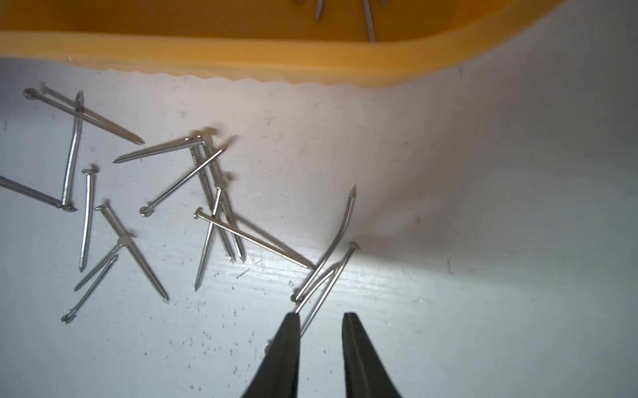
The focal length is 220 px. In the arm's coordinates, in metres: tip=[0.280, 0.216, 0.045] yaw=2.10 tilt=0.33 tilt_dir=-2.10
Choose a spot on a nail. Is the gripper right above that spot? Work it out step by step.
Nail: pixel (56, 105)
Spot straight below the gripper: (331, 277)
Error right in the image ≈ -0.167 m
Error up in the image ≈ 0.093 m
Image right, in the arm's axes = (cos(yaw), sin(yaw)) = (cos(2.10), sin(2.10)) = (-0.505, 0.863)
Image up, in the arm's axes = (-sin(yaw), cos(yaw)) = (-0.863, -0.505)
Move = error right × image right + error up × image up = -0.167 × (-0.505, 0.863) + 0.093 × (-0.863, -0.505) = (0.004, -0.191) m
Target = tip + move = (0.280, 0.216) + (0.004, -0.191) = (0.284, 0.025) m
Length of the move = √(0.004² + (-0.191)²) = 0.191 m
Lined up (within 0.02 m)? 0.191 ≥ 0.02, so no
